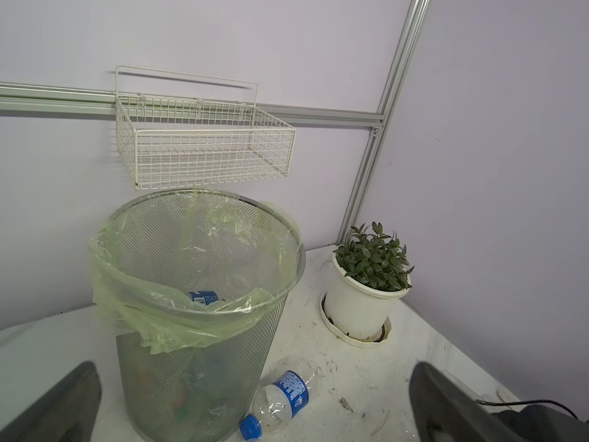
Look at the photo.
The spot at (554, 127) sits 64.6 cm from the camera.
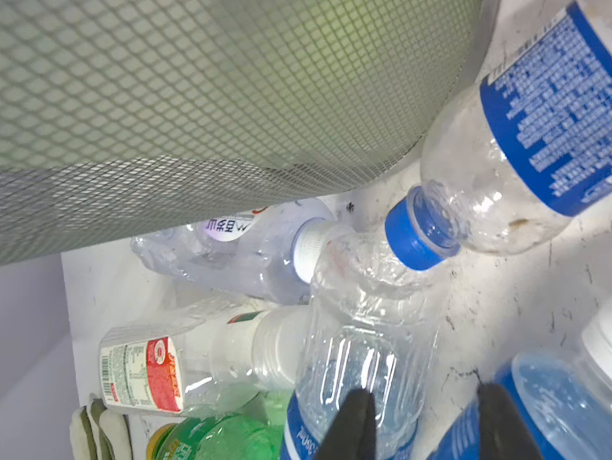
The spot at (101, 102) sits 10.7 cm from the camera.
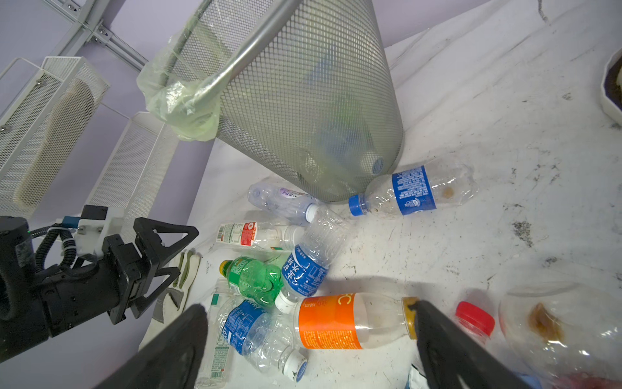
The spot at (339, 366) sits 29.7 cm from the camera.
